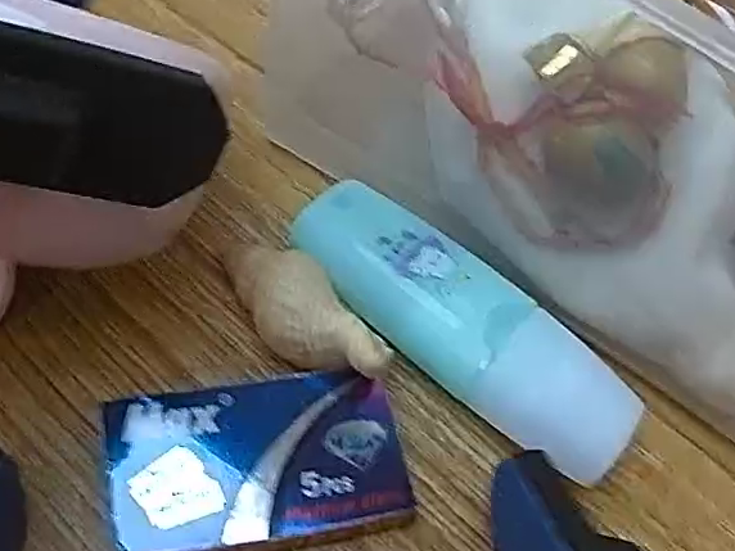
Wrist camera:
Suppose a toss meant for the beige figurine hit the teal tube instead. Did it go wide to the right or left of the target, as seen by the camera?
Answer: right
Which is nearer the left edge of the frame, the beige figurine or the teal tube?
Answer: the beige figurine
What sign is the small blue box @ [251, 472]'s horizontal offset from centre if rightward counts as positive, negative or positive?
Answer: negative
